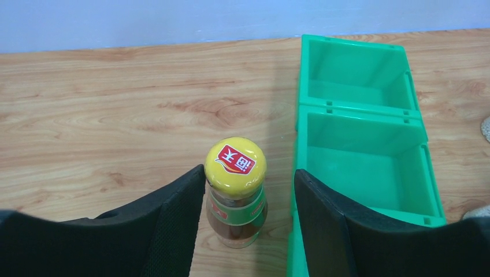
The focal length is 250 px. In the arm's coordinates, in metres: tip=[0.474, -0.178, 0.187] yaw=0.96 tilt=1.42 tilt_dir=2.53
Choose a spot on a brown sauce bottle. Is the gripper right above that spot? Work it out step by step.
Brown sauce bottle: at (237, 166)
Going straight down, the gripper lands at: (248, 172)
Gap right in the image ≈ -0.006 m
Gap up in the image ≈ -0.005 m, ignoring height (the point only appears above the landing spot because of the viewpoint)
Image right, in the arm's axes = (cos(yaw), sin(yaw)) = (cos(0.96), sin(0.96)) = (0.574, 0.819)
Image up, in the arm's axes = (-sin(yaw), cos(yaw)) = (-0.819, 0.574)
Move = gap right × image right + gap up × image up = -0.006 × (0.574, 0.819) + (-0.005) × (-0.819, 0.574) = (0.001, -0.008) m
Goal = tip + move = (0.474, -0.178) + (0.001, -0.008) = (0.475, -0.186) m
Distance to move = √(0.001² + (-0.008)²) = 0.008 m
Lined up (within 0.02 m)? 0.008 < 0.02, so yes
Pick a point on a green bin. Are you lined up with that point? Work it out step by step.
Green bin: at (359, 113)
Going straight down, the gripper lands at: (248, 172)
Gap right in the image ≈ 0.126 m
Gap up in the image ≈ 0.116 m
Image right, in the arm's axes = (cos(yaw), sin(yaw)) = (cos(0.96), sin(0.96)) = (0.574, 0.819)
Image up, in the arm's axes = (-sin(yaw), cos(yaw)) = (-0.819, 0.574)
Move = gap right × image right + gap up × image up = 0.126 × (0.574, 0.819) + 0.116 × (-0.819, 0.574) = (-0.023, 0.170) m
Goal = tip + move = (0.474, -0.178) + (-0.023, 0.170) = (0.451, -0.008) m
Distance to move = √((-0.023)² + 0.170²) = 0.172 m
Lined up (within 0.02 m)? 0.172 ≥ 0.02, so no
